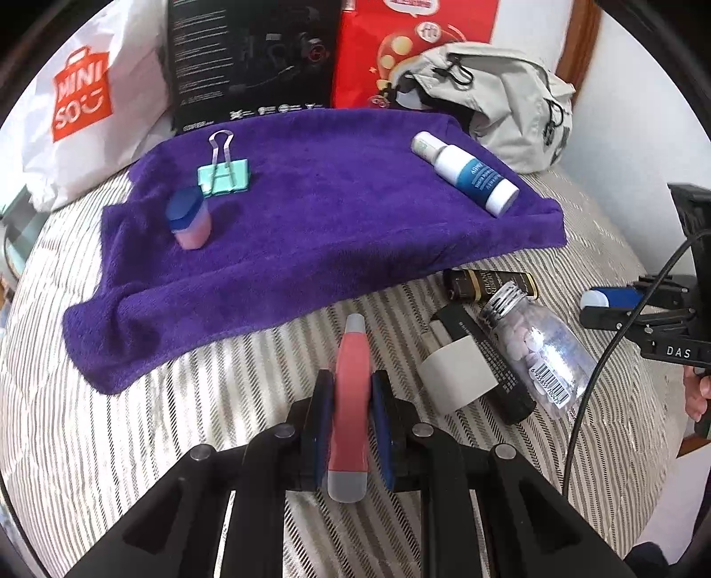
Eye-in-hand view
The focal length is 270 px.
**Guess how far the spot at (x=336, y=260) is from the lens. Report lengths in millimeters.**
125 millimeters

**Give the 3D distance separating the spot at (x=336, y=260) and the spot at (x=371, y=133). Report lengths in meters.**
0.221 meters

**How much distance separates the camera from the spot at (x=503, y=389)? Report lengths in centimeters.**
12.3 centimeters

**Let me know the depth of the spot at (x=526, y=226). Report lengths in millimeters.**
165 millimeters

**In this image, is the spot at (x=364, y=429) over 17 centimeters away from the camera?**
Nope

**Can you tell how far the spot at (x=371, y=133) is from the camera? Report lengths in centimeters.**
25.9 centimeters

